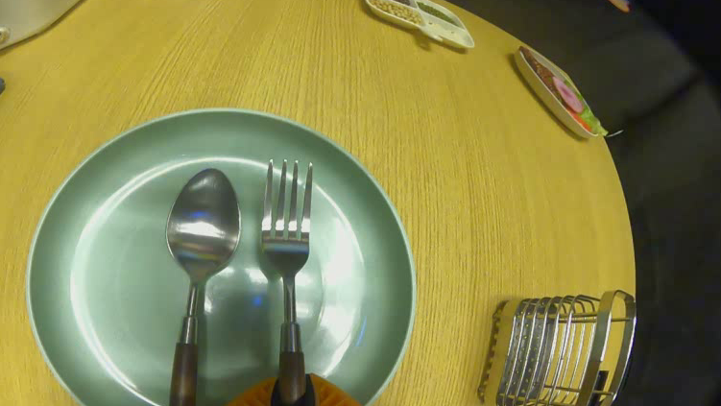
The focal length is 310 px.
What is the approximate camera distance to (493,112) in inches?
13.15

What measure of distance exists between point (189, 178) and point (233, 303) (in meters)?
0.083

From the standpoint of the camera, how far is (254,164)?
6.65 inches

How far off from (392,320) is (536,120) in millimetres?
402

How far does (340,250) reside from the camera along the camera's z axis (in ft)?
0.565

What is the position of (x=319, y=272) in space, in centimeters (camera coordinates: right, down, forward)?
(-2.2, 4.3, 16.5)

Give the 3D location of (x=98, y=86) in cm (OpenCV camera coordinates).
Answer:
(-19.0, -11.9, 15.8)

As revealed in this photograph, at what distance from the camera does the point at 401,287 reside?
0.163m

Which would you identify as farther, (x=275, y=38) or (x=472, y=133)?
(x=472, y=133)

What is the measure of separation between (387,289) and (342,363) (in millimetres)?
54

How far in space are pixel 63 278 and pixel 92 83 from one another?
0.181 meters

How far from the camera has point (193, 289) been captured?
12.9 centimetres

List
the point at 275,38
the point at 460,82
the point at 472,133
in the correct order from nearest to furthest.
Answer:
the point at 275,38, the point at 472,133, the point at 460,82

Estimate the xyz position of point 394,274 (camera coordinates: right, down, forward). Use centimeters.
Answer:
(1.9, 4.5, 16.7)

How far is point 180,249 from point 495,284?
23.0 centimetres

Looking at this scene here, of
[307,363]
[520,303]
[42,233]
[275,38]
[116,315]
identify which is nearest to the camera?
[42,233]

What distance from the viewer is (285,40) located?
0.819 ft

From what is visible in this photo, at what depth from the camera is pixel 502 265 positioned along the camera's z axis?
24.1 cm

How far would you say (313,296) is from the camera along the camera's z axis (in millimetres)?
159

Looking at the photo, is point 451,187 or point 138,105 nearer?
point 138,105

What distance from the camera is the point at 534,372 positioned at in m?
0.166

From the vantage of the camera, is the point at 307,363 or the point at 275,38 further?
the point at 275,38

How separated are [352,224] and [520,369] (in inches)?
6.91
